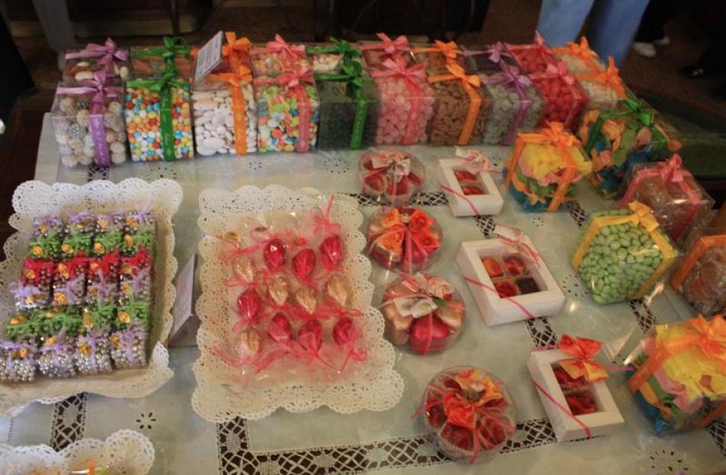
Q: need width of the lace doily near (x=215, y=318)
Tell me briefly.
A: Best guess: 0.29 m.
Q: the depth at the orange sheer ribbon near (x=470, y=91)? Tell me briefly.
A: Maybe 1.49 m.
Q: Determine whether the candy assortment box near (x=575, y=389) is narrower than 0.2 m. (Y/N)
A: Y
